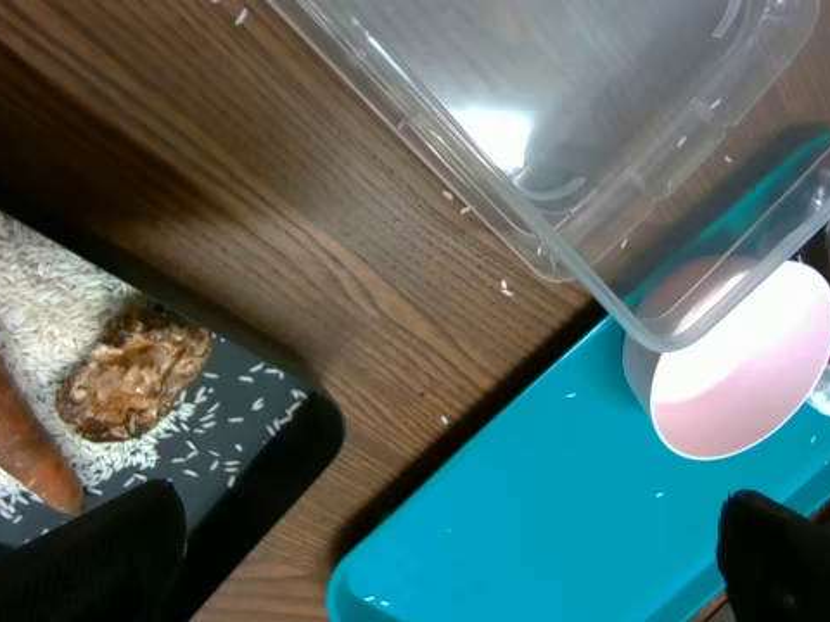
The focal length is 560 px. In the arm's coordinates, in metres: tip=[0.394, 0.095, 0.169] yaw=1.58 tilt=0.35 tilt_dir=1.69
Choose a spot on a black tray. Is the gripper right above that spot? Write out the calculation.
Black tray: at (234, 515)
Going straight down, the gripper lands at: (316, 235)
Error right in the picture ≈ -0.053 m
Error up in the picture ≈ -0.135 m
Picture right, in the arm's axes = (cos(yaw), sin(yaw)) = (cos(1.58), sin(1.58)) = (-0.009, 1.000)
Picture up, in the arm's axes = (-sin(yaw), cos(yaw)) = (-1.000, -0.009)
Move = error right × picture right + error up × picture up = -0.053 × (-0.009, 1.000) + (-0.135) × (-1.000, -0.009) = (0.135, -0.052) m
Target = tip + move = (0.394, 0.095) + (0.135, -0.052) = (0.529, 0.043) m
Distance to move = √(0.135² + (-0.052)²) = 0.145 m
Lined up (within 0.02 m)? 0.145 ≥ 0.02, so no
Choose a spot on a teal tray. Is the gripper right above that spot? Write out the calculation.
Teal tray: at (557, 527)
Going straight down, the gripper lands at: (316, 235)
Error right in the picture ≈ 0.139 m
Error up in the picture ≈ -0.214 m
Picture right, in the arm's axes = (cos(yaw), sin(yaw)) = (cos(1.58), sin(1.58)) = (-0.009, 1.000)
Picture up, in the arm's axes = (-sin(yaw), cos(yaw)) = (-1.000, -0.009)
Move = error right × picture right + error up × picture up = 0.139 × (-0.009, 1.000) + (-0.214) × (-1.000, -0.009) = (0.213, 0.141) m
Target = tip + move = (0.394, 0.095) + (0.213, 0.141) = (0.607, 0.236) m
Distance to move = √(0.213² + 0.141²) = 0.255 m
Lined up (within 0.02 m)? 0.255 ≥ 0.02, so no
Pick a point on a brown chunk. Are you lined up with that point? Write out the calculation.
Brown chunk: at (146, 361)
Going straight down, the gripper lands at: (316, 235)
Error right in the picture ≈ -0.072 m
Error up in the picture ≈ -0.038 m
Picture right, in the arm's axes = (cos(yaw), sin(yaw)) = (cos(1.58), sin(1.58)) = (-0.009, 1.000)
Picture up, in the arm's axes = (-sin(yaw), cos(yaw)) = (-1.000, -0.009)
Move = error right × picture right + error up × picture up = -0.072 × (-0.009, 1.000) + (-0.038) × (-1.000, -0.009) = (0.039, -0.072) m
Target = tip + move = (0.394, 0.095) + (0.039, -0.072) = (0.433, 0.023) m
Distance to move = √(0.039² + (-0.072)²) = 0.082 m
Lined up (within 0.02 m)? 0.082 ≥ 0.02, so no
